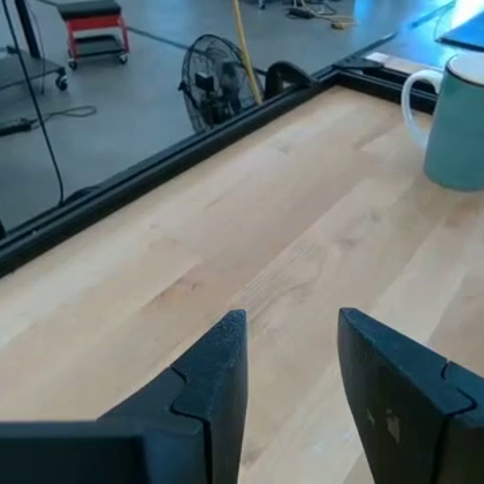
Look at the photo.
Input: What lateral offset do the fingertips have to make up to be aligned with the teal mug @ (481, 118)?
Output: Right 8.4 inches.
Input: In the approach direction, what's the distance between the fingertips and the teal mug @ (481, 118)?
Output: 13.3 inches.
